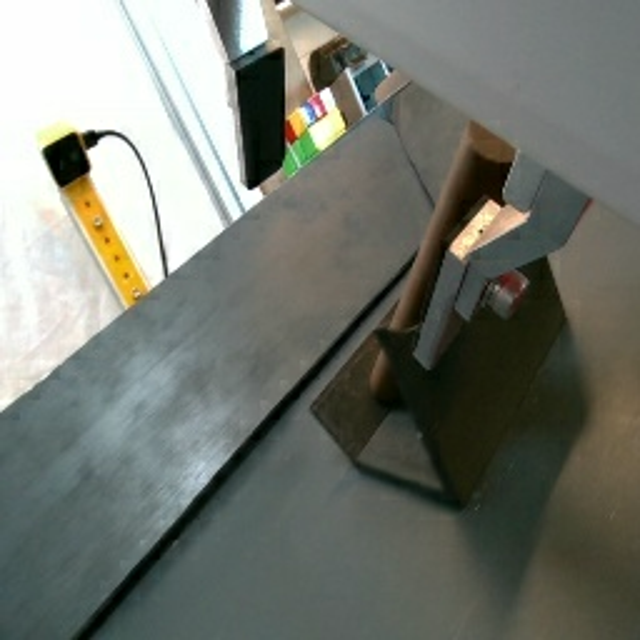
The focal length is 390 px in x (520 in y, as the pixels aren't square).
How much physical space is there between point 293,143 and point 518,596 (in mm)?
1328

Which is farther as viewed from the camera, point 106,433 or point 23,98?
point 23,98

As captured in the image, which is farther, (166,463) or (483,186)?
(166,463)

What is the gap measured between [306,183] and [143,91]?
0.253 meters

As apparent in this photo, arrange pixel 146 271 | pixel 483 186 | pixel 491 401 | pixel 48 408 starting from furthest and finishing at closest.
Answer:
pixel 146 271 → pixel 48 408 → pixel 491 401 → pixel 483 186

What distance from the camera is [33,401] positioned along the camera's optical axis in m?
0.390

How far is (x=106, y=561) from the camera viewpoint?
316mm

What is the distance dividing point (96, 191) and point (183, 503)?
33.1 centimetres

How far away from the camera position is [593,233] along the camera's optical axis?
27.9 cm

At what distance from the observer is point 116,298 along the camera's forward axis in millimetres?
540

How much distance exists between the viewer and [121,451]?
14.21 inches

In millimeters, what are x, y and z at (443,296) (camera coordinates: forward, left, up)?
(143, -48, 7)

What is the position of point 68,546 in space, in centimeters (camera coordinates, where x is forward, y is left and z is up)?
(32.1, 20.2, -13.9)

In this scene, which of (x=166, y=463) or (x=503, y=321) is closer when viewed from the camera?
(x=503, y=321)

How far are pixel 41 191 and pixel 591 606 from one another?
23.89 inches

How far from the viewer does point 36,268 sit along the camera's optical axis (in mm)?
487

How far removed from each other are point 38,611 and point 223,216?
1.366ft

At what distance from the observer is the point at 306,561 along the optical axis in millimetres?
215

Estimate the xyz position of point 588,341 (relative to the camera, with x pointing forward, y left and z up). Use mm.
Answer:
(206, -147, -7)

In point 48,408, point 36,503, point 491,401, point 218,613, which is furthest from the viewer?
point 48,408

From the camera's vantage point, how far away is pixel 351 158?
1.897ft

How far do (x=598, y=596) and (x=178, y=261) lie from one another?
21.65 inches

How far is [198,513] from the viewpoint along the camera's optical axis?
1.120 ft
